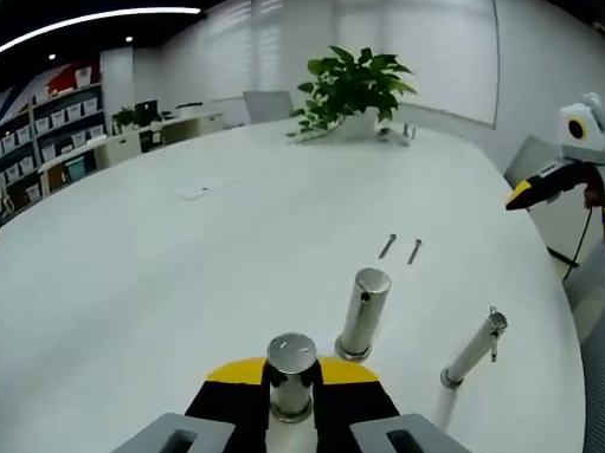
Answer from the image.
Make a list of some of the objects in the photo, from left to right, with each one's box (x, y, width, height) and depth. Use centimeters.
- gray office chair: [243, 91, 51, 33], 129.0 cm
- green potted plant: [289, 46, 128, 92], 70.8 cm

